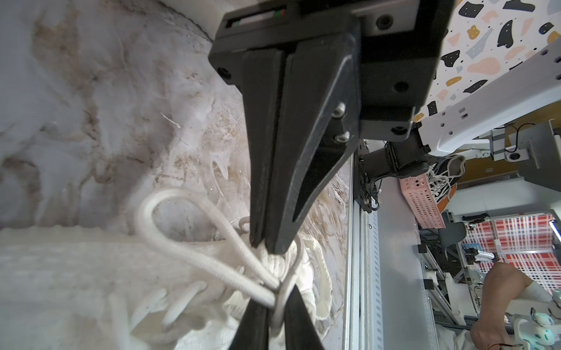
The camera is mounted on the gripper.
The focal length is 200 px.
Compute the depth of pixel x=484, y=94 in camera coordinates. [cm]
about 28.7 cm

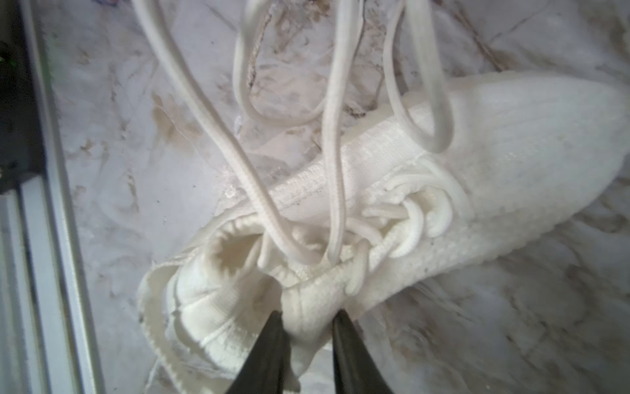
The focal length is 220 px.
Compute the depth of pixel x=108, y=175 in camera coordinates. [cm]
about 18.0 cm

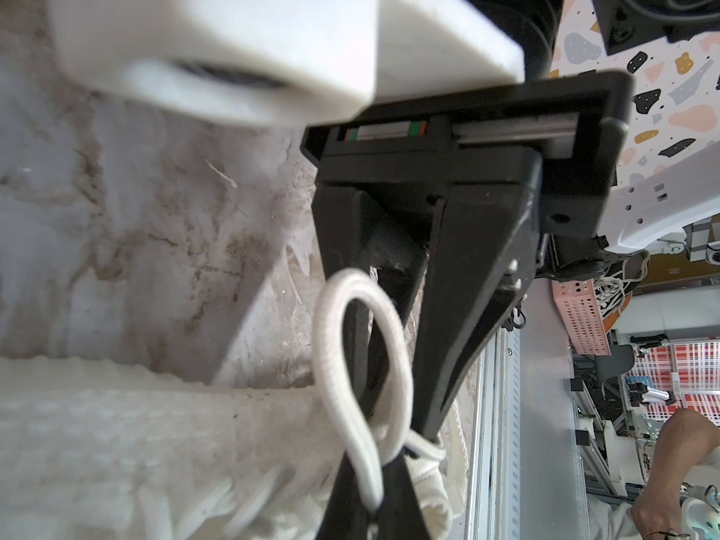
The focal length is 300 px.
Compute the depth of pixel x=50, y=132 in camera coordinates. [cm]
about 11.2 cm

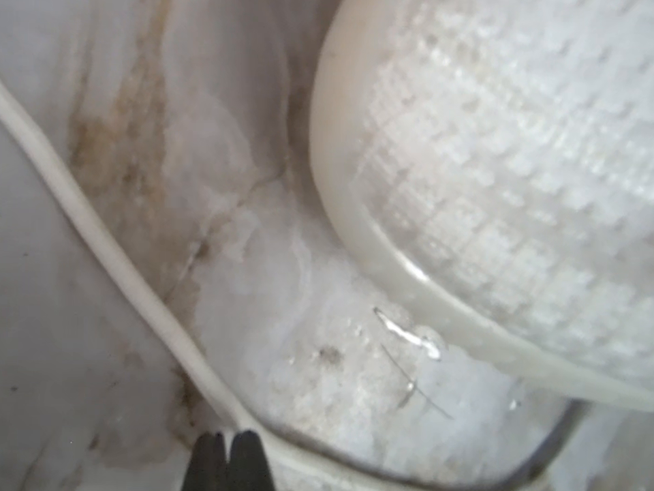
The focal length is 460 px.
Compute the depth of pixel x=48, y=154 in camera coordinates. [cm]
about 8.0 cm

